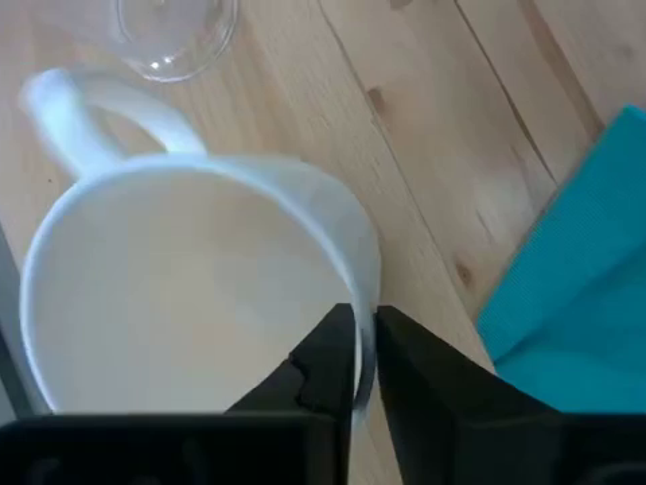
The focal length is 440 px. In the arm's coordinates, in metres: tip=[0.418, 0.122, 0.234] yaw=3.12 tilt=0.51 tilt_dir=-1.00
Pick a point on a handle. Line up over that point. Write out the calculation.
Handle: pixel (77, 152)
Going straight down, the gripper lands at: (430, 291)
Offset right in the picture ≈ -0.067 m
Offset up in the picture ≈ 0.043 m
Picture right, in the arm's axes = (cos(yaw), sin(yaw)) = (cos(3.12), sin(3.12)) = (-1.000, 0.022)
Picture up, in the arm's axes = (-sin(yaw), cos(yaw)) = (-0.022, -1.000)
Move = offset right × picture right + offset up × picture up = -0.067 × (-1.000, 0.022) + 0.043 × (-0.022, -1.000) = (0.066, -0.044) m
Target = tip + move = (0.418, 0.122) + (0.066, -0.044) = (0.484, 0.078) m
Length of the move = √(0.066² + (-0.044)²) = 0.079 m
Lined up already (within 0.02 m)? 0.079 ≥ 0.02, so no
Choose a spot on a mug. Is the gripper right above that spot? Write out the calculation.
Mug: pixel (201, 251)
Going straight down, the gripper lands at: (430, 291)
Offset right in the picture ≈ -0.052 m
Offset up in the picture ≈ 0.019 m
Picture right, in the arm's axes = (cos(yaw), sin(yaw)) = (cos(3.12), sin(3.12)) = (-1.000, 0.022)
Picture up, in the arm's axes = (-sin(yaw), cos(yaw)) = (-0.022, -1.000)
Move = offset right × picture right + offset up × picture up = -0.052 × (-1.000, 0.022) + 0.019 × (-0.022, -1.000) = (0.052, -0.020) m
Target = tip + move = (0.418, 0.122) + (0.052, -0.020) = (0.470, 0.102) m
Length of the move = √(0.052² + (-0.020)²) = 0.056 m
Lined up (within 0.02 m)? 0.056 ≥ 0.02, so no
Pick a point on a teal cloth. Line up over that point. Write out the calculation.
Teal cloth: pixel (573, 318)
Going straight down, the gripper lands at: (430, 291)
Offset right in the picture ≈ 0.094 m
Offset up in the picture ≈ -0.017 m
Picture right, in the arm's axes = (cos(yaw), sin(yaw)) = (cos(3.12), sin(3.12)) = (-1.000, 0.022)
Picture up, in the arm's axes = (-sin(yaw), cos(yaw)) = (-0.022, -1.000)
Move = offset right × picture right + offset up × picture up = 0.094 × (-1.000, 0.022) + (-0.017) × (-0.022, -1.000) = (-0.094, 0.019) m
Target = tip + move = (0.418, 0.122) + (-0.094, 0.019) = (0.324, 0.141) m
Length of the move = √((-0.094)² + 0.019²) = 0.096 m
Lined up already (within 0.02 m)? 0.096 ≥ 0.02, so no
